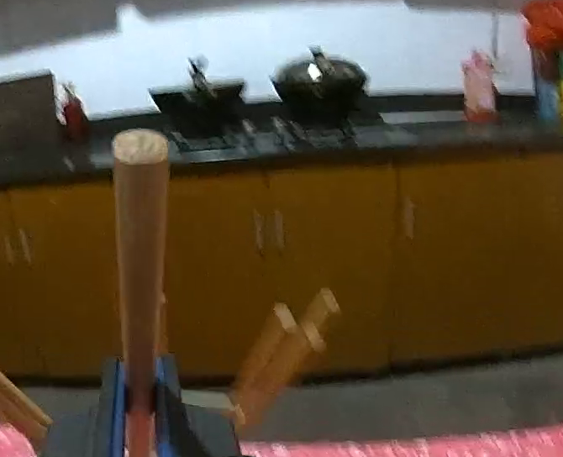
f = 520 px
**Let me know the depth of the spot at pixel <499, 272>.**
Roughly 1.56 metres.

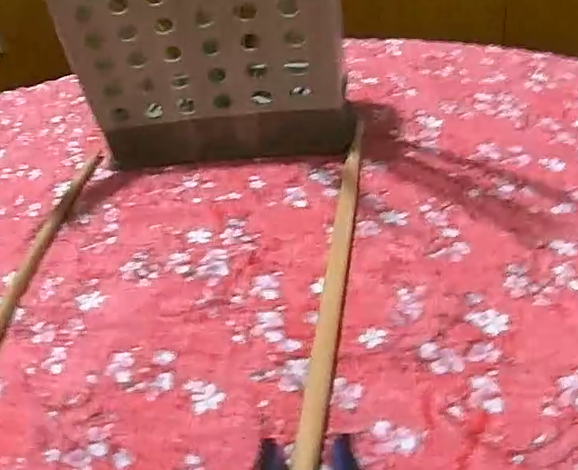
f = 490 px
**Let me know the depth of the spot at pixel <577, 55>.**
Roughly 1.23 metres.

